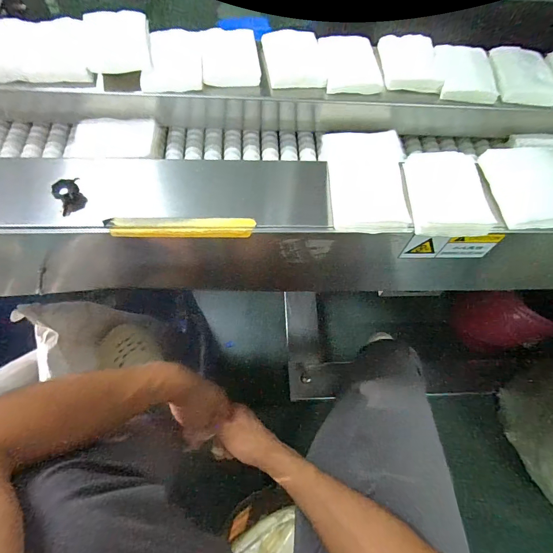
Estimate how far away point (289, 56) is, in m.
0.47
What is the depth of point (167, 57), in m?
0.44
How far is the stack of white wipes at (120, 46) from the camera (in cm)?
43.9
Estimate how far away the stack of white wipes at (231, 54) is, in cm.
45.9
